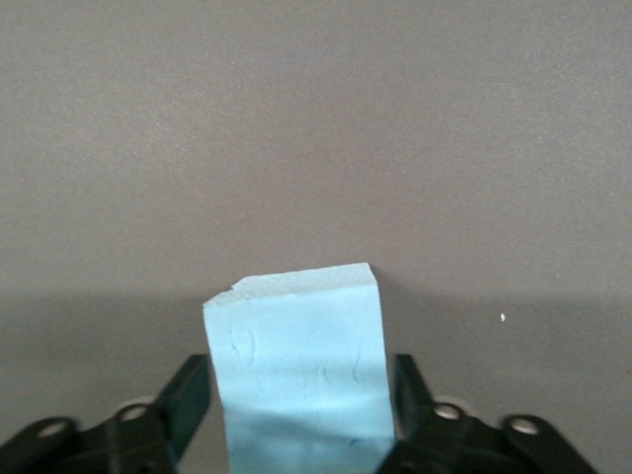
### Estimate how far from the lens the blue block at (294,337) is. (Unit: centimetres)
13.2 centimetres.

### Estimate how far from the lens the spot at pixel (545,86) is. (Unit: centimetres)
17.0 centimetres.

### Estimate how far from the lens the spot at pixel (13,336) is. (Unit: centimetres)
18.4 centimetres.

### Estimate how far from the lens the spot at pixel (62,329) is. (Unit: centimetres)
18.3 centimetres.

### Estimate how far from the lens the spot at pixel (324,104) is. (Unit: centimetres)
17.3 centimetres.

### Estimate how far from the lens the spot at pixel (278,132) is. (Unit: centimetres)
17.5 centimetres.

